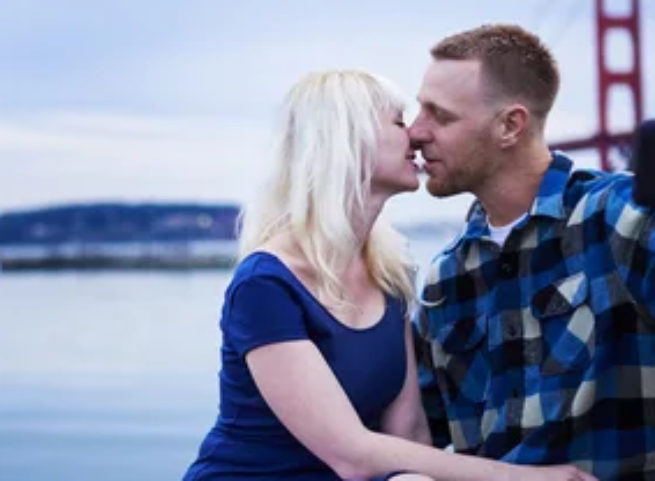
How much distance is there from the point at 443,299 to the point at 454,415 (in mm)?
169

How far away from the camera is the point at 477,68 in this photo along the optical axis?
2.20 metres

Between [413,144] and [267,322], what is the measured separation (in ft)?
1.28

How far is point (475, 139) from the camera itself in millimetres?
2192

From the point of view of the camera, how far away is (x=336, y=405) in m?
1.96

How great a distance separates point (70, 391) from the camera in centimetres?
1776

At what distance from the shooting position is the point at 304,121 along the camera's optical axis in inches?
81.0

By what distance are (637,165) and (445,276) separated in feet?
1.65

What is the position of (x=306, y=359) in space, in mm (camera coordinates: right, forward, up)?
(-27, 1970, -154)

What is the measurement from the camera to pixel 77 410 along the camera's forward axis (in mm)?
15975

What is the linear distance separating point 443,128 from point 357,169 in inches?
7.4

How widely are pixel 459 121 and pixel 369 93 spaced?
0.17 m

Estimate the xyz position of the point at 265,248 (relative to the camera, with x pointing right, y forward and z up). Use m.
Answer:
(-0.09, 2.08, -0.01)

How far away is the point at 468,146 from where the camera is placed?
7.20 feet

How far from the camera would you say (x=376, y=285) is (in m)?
2.19

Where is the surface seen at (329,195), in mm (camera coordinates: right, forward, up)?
(3, 2049, 61)

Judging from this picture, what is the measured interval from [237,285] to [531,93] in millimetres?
531

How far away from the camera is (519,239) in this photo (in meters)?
2.16
